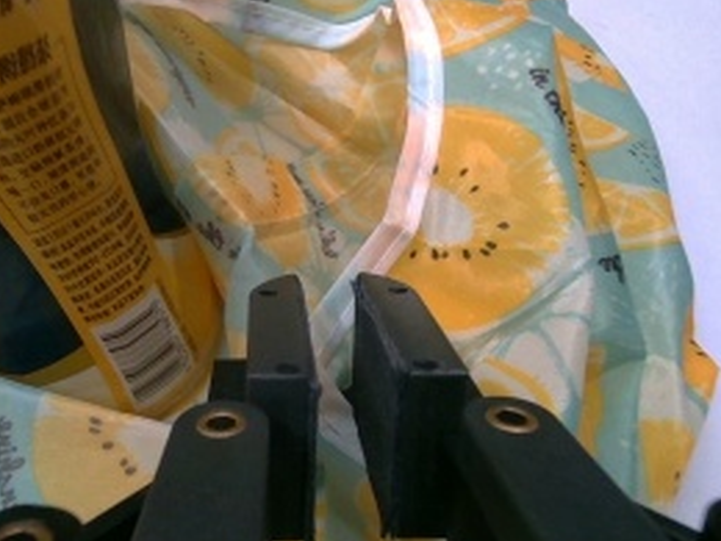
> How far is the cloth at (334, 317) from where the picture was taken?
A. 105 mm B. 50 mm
A
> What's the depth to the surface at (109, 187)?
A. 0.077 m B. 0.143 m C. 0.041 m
A
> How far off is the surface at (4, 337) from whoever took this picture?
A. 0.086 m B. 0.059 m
A
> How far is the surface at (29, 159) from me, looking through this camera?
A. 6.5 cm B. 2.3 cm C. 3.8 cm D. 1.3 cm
A
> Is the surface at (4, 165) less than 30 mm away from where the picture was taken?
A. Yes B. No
B
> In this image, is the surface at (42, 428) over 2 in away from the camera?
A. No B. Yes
B
